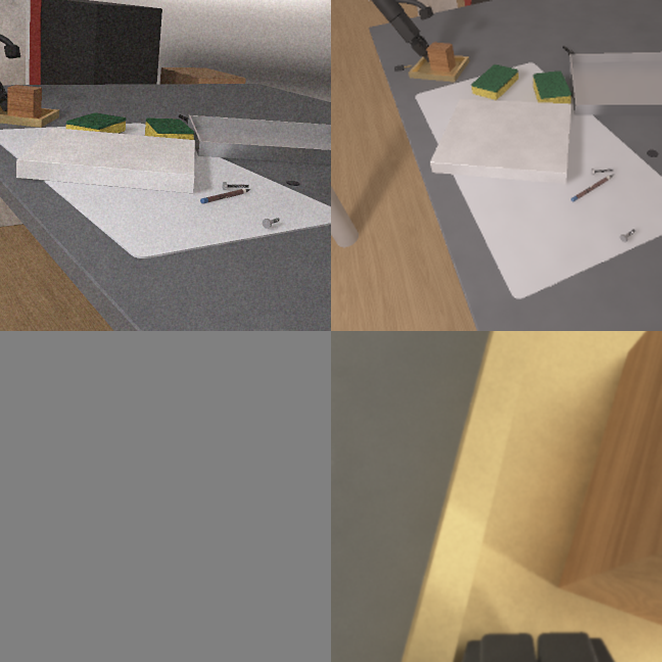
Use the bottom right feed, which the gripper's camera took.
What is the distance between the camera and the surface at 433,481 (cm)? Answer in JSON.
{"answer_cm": 11.7}

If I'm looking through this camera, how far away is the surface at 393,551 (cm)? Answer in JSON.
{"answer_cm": 11.2}

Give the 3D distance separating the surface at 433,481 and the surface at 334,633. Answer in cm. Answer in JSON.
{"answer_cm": 3.5}

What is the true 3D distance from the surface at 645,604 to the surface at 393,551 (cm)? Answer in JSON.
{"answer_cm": 4.8}

